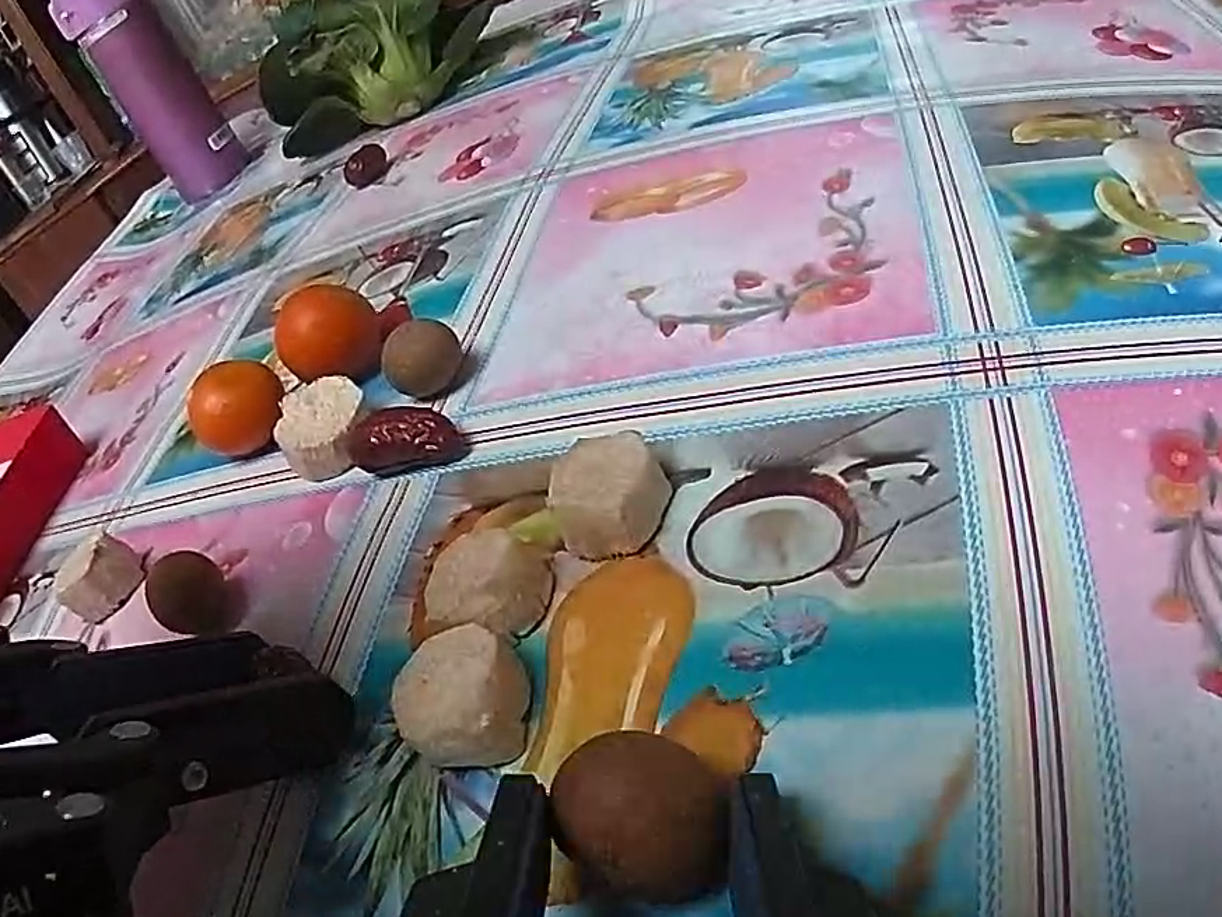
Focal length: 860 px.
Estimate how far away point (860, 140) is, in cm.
25.0
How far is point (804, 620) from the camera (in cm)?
14.8
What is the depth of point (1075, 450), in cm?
14.9
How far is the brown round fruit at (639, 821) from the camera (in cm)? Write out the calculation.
True span ~ 2.4 cm
Opposite edges: (639, 731), (639, 898)
Apparent span = 898 - 731 = 167 px
Distance from the camera = focal length * true span / apparent span = 860 * 2.4 / 167 = 12.4 cm
